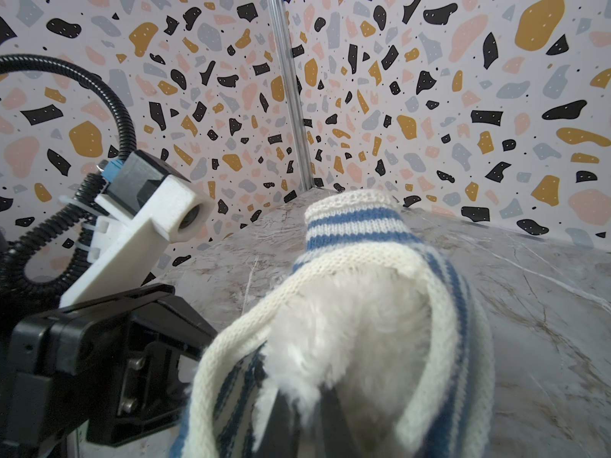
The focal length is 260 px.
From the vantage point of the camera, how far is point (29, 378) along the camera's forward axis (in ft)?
0.36

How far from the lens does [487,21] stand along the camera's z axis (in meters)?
0.44

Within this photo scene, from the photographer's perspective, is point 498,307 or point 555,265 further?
point 555,265

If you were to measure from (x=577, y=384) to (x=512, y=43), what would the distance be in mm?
478

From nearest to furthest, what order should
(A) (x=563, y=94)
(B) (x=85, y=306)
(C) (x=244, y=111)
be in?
(B) (x=85, y=306) → (A) (x=563, y=94) → (C) (x=244, y=111)

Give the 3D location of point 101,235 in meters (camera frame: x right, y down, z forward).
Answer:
(-0.117, 0.003, 0.149)

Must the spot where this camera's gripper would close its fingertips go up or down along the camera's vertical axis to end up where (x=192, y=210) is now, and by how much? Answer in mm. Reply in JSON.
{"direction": "up", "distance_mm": 60}

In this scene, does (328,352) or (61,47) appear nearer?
(328,352)

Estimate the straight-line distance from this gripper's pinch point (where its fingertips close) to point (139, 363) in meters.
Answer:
0.10

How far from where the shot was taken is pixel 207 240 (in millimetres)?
748

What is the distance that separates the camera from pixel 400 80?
22.84 inches

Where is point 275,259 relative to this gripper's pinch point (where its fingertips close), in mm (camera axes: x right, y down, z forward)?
(-68, 15, 484)

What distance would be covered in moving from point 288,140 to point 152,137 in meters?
0.40

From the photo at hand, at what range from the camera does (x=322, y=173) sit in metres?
0.88

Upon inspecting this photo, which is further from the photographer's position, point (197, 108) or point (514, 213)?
point (197, 108)

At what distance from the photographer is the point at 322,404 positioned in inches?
2.81

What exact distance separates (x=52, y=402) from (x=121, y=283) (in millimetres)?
58

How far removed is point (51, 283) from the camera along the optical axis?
0.15 m

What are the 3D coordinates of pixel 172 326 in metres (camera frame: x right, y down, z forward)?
(-0.075, 0.051, 0.145)

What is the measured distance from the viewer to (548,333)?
1.096 feet

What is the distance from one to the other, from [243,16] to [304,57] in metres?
0.18

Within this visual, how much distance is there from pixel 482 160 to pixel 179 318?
1.993 ft

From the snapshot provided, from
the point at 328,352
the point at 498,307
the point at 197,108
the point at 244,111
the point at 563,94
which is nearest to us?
the point at 328,352

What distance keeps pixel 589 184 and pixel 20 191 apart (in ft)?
3.34

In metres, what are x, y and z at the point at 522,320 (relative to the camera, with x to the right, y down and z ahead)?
(0.296, 0.117, 0.354)

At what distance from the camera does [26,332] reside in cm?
10.9

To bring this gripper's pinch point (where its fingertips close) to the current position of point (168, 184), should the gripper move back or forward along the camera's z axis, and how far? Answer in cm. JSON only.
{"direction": "forward", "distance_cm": 4.7}
